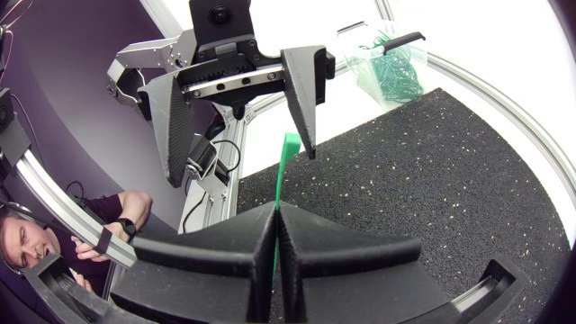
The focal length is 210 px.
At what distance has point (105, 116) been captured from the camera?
43.18 inches

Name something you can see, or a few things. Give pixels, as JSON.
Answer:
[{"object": "clear bin", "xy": [388, 66]}, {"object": "short green stub", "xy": [288, 154]}]

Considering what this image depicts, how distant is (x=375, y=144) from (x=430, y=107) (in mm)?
173

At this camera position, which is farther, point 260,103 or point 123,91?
point 260,103

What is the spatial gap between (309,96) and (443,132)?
364mm

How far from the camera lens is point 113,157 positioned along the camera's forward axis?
109.1 centimetres

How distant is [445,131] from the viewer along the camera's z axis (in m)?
0.31

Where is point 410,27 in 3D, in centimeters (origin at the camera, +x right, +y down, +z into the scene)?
(33.8, -32.1, 37.3)

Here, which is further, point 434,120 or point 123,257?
point 434,120

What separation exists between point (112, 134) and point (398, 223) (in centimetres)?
166.5

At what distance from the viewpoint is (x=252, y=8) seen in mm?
587

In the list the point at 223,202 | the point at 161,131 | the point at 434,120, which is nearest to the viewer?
the point at 161,131

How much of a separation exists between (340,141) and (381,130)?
3.76 inches

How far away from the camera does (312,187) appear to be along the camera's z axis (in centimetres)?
39.5

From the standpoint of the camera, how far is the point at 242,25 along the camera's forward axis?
13.2 centimetres

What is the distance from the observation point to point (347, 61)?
0.55 meters

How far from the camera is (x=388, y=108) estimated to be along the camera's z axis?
1.439 feet

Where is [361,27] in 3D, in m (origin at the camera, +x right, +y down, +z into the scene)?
(0.259, -0.394, 0.524)
